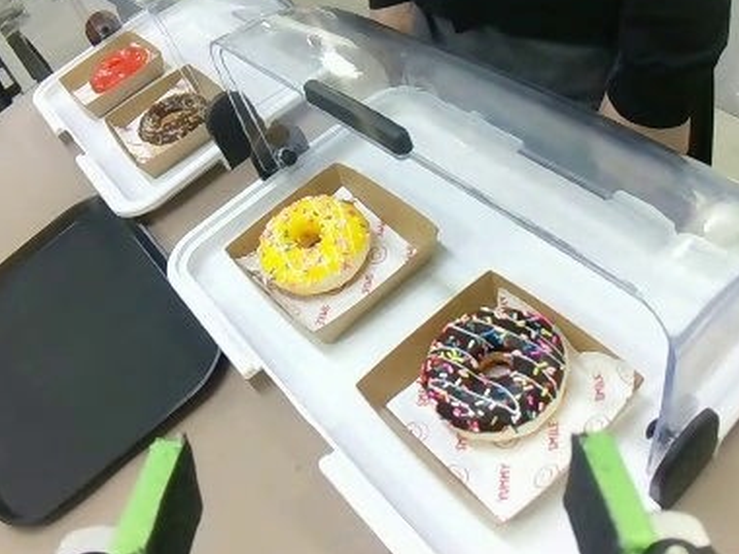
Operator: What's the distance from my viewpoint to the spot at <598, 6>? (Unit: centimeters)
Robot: approximately 54.8 cm
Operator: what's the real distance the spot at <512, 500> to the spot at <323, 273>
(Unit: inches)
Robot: approximately 9.0 in
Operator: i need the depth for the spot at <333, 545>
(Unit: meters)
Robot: approximately 0.445 m
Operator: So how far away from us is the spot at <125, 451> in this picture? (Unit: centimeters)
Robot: approximately 54.8 cm
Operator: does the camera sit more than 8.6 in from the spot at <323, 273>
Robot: yep
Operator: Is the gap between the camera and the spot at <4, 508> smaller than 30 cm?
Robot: nope
